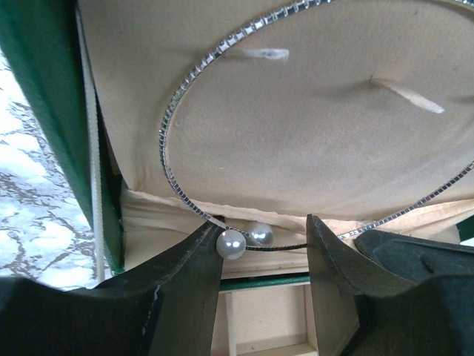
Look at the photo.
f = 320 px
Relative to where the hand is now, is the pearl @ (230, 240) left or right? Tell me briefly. Relative to the end effector, the pearl @ (230, 240) falls on the left.
